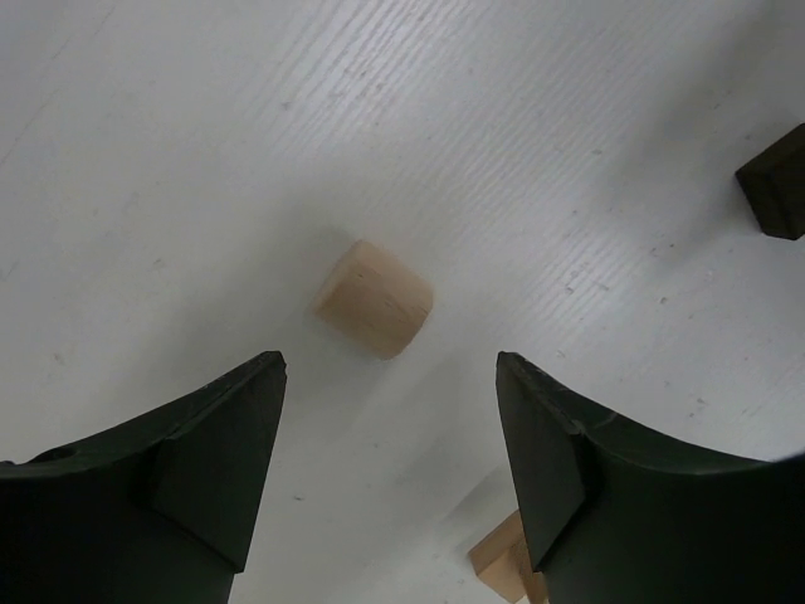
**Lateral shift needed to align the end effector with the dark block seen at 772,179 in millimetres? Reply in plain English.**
The lateral offset of the dark block seen at 772,179 from the gripper fingertips is 130 mm right.

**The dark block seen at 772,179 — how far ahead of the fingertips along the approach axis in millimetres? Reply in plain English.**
Depth-wise, along the approach, the dark block seen at 772,179 lies in front of the fingers by 56 mm.

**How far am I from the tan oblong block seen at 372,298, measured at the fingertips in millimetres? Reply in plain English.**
From the end effector fingertips to the tan oblong block seen at 372,298 it is 23 mm.

